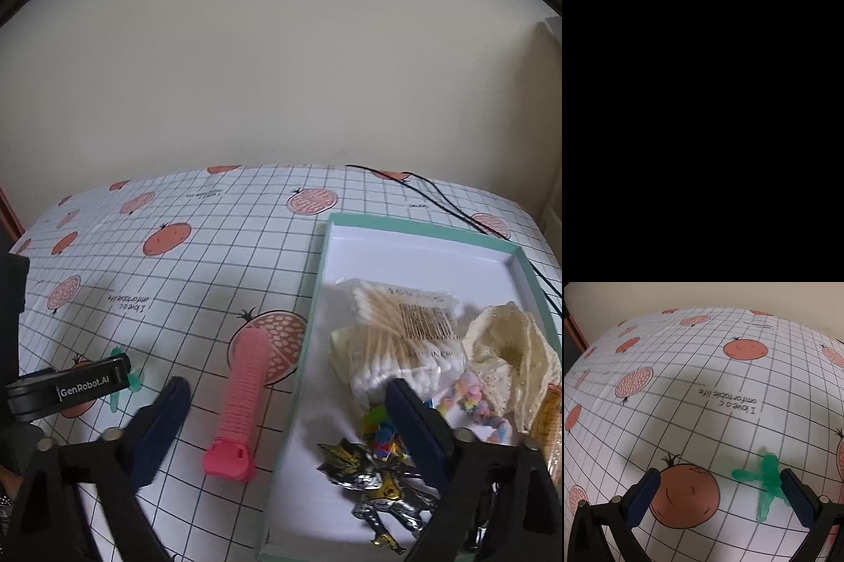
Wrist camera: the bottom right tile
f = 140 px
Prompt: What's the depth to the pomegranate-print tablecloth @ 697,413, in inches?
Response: Close to 5.9 in.

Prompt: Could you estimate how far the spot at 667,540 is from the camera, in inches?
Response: Looks like 3.7 in.

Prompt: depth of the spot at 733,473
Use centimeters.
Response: The camera is 11.6 cm from the spot at 733,473.

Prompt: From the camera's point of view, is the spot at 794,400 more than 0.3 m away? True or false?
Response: false

